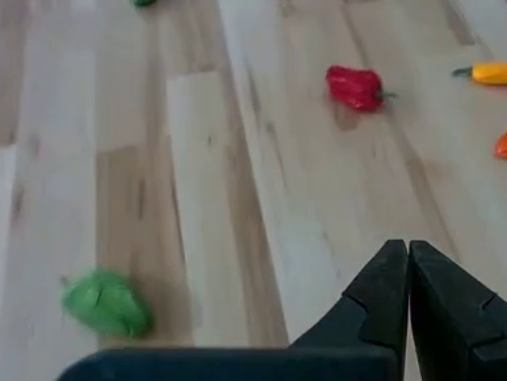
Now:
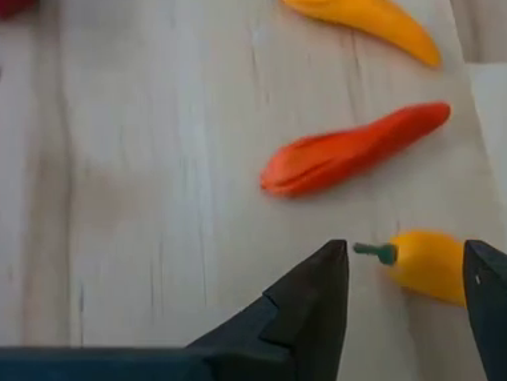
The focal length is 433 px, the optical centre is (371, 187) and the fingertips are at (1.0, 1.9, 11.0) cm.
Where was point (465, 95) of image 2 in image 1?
out of view
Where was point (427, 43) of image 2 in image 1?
out of view
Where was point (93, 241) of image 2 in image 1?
[439, 189]
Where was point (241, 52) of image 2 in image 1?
[464, 106]
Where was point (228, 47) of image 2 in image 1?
[457, 105]
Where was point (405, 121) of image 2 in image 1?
out of view
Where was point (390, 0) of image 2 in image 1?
out of view
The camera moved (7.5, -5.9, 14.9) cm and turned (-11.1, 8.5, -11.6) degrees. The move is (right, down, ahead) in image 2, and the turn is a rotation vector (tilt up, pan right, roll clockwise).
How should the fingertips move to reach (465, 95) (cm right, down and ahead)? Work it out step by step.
Match in image 1: out of view, so can't triangulate
Estimated depth ≈ 14.8 cm
Right of the camera = (x - centre x) * depth / focal length = (465 - 371) * 14.8 / 433 = 3.2 cm
Down from the camera = (y - centre y) * depth / focal length = (95 - 187) * 14.8 / 433 = -3.1 cm
From the fingertips = (right, down, depth) - fingertips = (3.2, -3.1, 14.8) - (1.0, 1.9, 11.0) = (2.2, -5.0, 3.8) cm
Between the fingers? no
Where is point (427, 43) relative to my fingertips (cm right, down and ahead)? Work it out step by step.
Match in image 1: out of view, so can't triangulate
Estimated depth ≈ 14.2 cm
Right of the camera = (x - centre x) * depth / focal length = (427 - 371) * 14.2 / 433 = 1.8 cm
Down from the camera = (y - centre y) * depth / focal length = (43 - 187) * 14.2 / 433 = -4.7 cm
From the fingertips = (right, down, depth) - fingertips = (1.8, -4.7, 14.2) - (1.0, 1.9, 11.0) = (0.8, -6.6, 3.2) cm
Between the fingers? no
